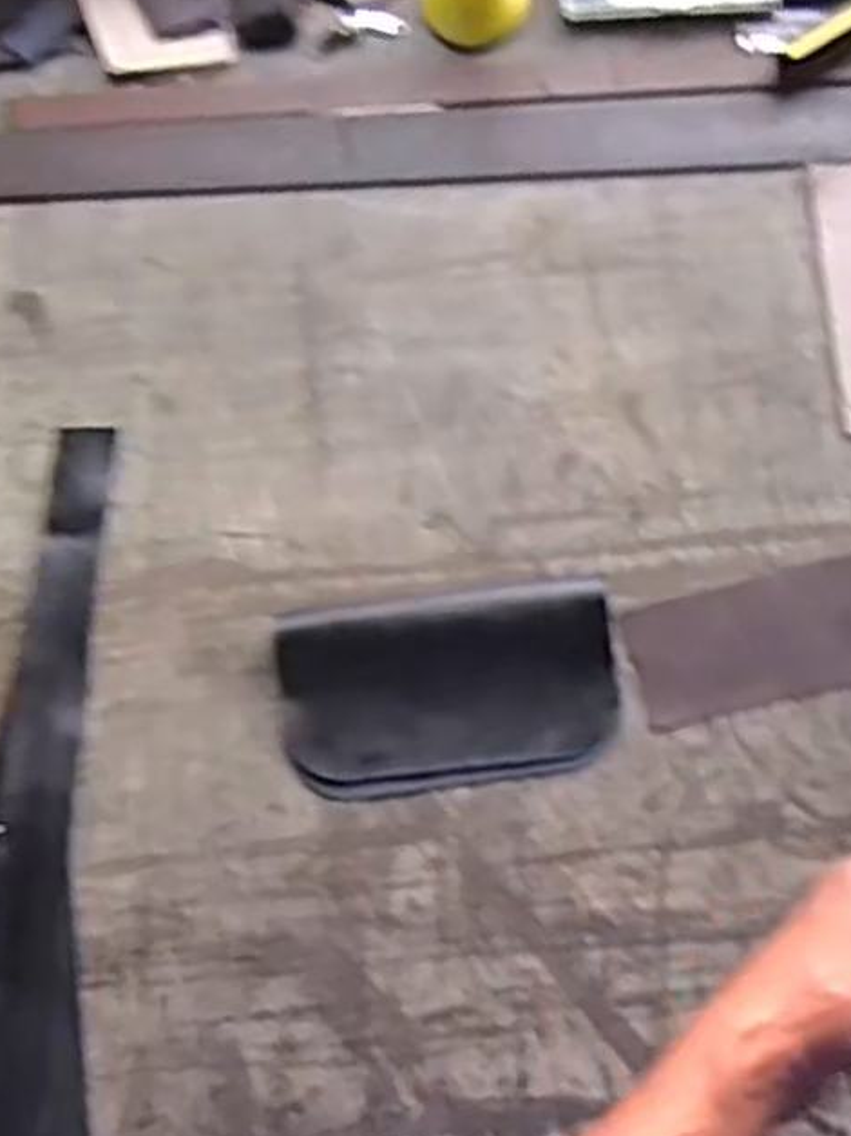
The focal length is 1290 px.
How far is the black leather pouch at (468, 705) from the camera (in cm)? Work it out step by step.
Opposite edges: (280, 714), (618, 670)
Actual span ≈ 16.5 cm
Span in the image = √((618 - 280)² + (714 - 670)²) = 341 px
Distance from the camera = focal length · actual span / span in the image = 1290 · 16.5 / 341 = 62.4 cm
